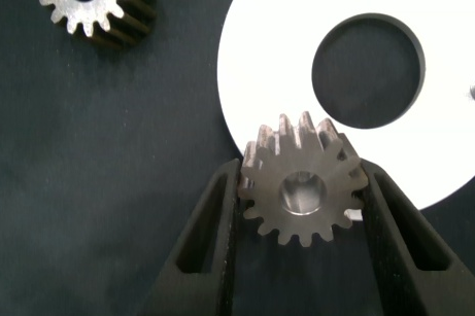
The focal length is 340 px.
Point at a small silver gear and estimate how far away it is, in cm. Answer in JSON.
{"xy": [304, 175], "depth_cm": 11.6}
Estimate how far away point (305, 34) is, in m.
0.147
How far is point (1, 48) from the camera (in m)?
0.166
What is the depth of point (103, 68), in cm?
16.4
